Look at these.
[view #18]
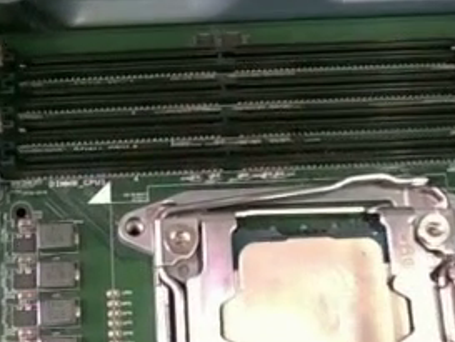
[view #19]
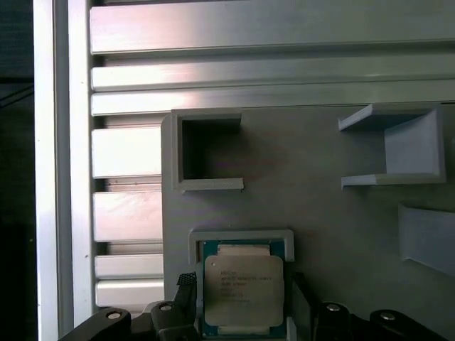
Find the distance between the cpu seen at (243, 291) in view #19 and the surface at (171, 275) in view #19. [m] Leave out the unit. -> 0.045
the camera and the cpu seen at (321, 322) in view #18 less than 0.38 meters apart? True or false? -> True
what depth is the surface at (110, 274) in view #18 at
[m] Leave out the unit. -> 0.180
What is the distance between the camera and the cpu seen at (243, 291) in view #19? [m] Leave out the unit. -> 0.152
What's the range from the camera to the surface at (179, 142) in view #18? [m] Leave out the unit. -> 0.193
